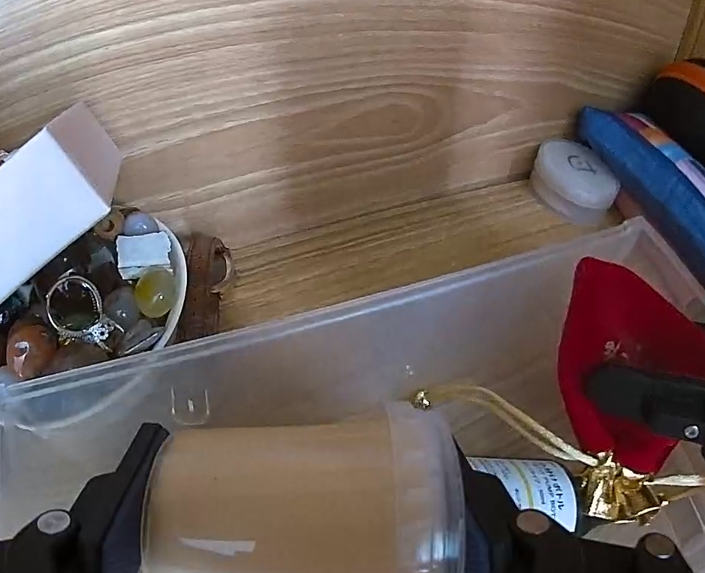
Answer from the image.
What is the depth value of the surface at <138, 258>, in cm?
Depth: 15.8 centimetres.
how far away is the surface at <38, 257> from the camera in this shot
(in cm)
It's 11.6 centimetres away.
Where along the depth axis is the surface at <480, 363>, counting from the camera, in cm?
Its depth is about 20.1 centimetres.
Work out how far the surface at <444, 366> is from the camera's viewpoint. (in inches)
Roughly 7.4 inches.
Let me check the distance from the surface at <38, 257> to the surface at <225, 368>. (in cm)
About 6.8 centimetres.
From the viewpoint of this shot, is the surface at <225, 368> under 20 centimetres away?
yes
